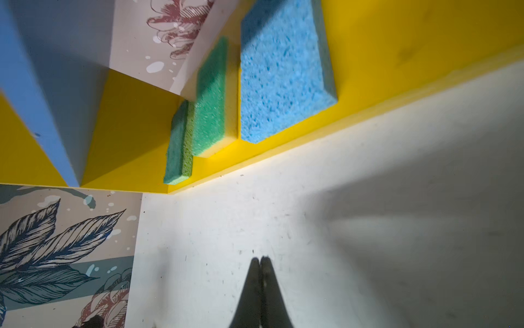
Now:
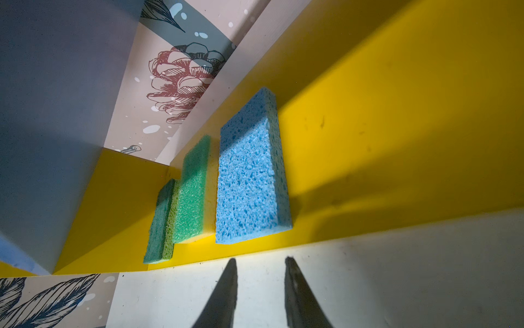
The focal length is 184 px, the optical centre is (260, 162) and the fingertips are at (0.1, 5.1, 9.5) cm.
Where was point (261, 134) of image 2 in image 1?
out of view
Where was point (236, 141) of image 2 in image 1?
[262, 26]
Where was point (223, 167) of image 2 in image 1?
[246, 61]
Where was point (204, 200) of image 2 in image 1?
[224, 105]
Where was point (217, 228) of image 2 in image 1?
[243, 125]
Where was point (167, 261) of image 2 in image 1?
[186, 179]
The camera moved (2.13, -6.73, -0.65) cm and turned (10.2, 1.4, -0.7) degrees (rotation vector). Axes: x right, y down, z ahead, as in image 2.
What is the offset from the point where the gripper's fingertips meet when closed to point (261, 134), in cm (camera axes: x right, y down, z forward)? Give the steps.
Same point in image 1: out of view, so can't triangulate
Depth by eye ≈ 15.2 cm
Right of the camera ≈ 0.1 cm
Down from the camera ≈ -2.1 cm
Offset = (right, down, depth) - fingertips = (0.1, -2.1, 15.2) - (0.1, 5.1, 9.5) = (0.0, -7.2, 5.7) cm
Between the fingers? no
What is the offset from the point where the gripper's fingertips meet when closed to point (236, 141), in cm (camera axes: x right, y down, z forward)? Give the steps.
Same point in image 1: (262, 26)
Lens distortion: small
Without the rotation = (262, 26) rotated by (-10.2, -1.4, 0.7) degrees = (259, 71)
Shift in y = 71 - 141 = -70 px
Pixels from centre = 71 - 162 = -91 px
Depth = (focal length * move down - pixels from centre * move ahead) / shift = (184 * (-6.73) - (-91) * (-0.65)) / (-70) = (-1238.32 - 59.15) / (-70) = -1297.47 / (-70) = 18.5 cm
Right of the camera ≈ -2.4 cm
Down from the camera ≈ -1.9 cm
Offset = (right, down, depth) - fingertips = (-2.4, -1.9, 18.5) - (0.1, 5.1, 9.5) = (-2.5, -7.0, 9.0) cm
Between the fingers? no
